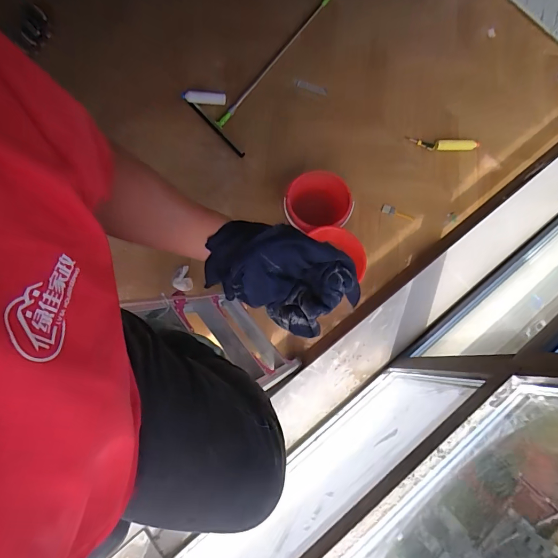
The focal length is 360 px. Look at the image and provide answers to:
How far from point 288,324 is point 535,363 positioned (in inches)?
22.07

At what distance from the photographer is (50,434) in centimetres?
22.3

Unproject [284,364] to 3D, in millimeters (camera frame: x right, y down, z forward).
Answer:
(24, 322, 1360)

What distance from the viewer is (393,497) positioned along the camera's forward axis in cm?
68.1

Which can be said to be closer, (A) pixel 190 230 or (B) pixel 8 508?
(B) pixel 8 508

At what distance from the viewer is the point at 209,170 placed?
6.312 ft

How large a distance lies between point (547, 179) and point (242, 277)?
6.274 ft

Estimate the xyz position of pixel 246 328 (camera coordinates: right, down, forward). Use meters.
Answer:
(-0.129, 0.198, 1.442)

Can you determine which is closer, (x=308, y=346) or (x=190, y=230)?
(x=190, y=230)

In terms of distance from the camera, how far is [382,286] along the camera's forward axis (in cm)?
173.2

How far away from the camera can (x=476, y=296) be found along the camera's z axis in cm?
158.0

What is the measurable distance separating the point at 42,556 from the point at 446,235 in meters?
1.881

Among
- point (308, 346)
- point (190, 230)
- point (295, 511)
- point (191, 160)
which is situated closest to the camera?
point (190, 230)

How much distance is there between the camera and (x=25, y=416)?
20.8cm

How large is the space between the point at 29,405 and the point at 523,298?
1.858 m

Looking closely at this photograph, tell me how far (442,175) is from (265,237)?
5.582 ft

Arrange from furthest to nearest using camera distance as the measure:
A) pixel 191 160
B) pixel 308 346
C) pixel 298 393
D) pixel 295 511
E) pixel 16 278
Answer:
1. pixel 191 160
2. pixel 308 346
3. pixel 298 393
4. pixel 295 511
5. pixel 16 278

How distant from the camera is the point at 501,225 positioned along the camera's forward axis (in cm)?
163.4

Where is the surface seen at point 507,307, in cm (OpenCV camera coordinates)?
(100.3, 12.5, 156.2)

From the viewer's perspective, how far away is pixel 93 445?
251 mm

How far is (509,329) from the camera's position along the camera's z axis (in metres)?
1.627

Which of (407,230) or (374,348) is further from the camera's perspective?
(407,230)

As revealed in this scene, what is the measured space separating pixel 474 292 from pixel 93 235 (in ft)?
5.502
